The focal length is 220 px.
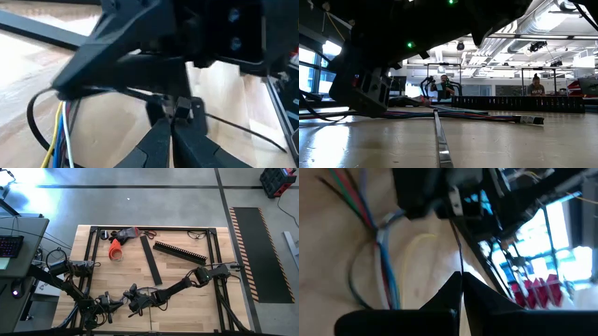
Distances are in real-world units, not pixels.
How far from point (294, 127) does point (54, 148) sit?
719 millimetres

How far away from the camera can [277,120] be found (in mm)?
346

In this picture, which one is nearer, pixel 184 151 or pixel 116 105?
pixel 184 151

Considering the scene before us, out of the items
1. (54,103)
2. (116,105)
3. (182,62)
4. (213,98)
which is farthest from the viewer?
(213,98)

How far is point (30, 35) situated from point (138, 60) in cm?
24.9

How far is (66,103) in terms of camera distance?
0.22 meters

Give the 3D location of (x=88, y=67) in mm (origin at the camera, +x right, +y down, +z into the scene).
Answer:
(-33, -9, 119)

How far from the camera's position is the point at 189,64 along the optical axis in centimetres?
43.7

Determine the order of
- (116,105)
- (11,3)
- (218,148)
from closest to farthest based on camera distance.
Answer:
(218,148)
(116,105)
(11,3)

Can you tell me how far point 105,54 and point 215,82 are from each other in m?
0.31

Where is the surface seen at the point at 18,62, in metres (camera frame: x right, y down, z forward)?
(-0.153, -0.026, 0.258)

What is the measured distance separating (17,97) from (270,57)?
21.3cm

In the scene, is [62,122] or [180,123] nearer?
[180,123]

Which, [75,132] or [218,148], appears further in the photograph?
[75,132]

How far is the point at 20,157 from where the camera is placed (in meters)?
0.16

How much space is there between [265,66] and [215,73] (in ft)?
1.01

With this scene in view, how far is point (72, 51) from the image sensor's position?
0.32m

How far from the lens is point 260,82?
48.4 centimetres

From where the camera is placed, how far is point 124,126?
0.726 ft

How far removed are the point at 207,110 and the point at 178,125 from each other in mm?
220

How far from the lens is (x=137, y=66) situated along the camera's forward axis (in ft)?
0.46

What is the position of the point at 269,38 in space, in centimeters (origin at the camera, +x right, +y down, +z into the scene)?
(7.0, -2.7, 12.9)

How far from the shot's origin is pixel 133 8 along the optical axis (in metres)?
0.14
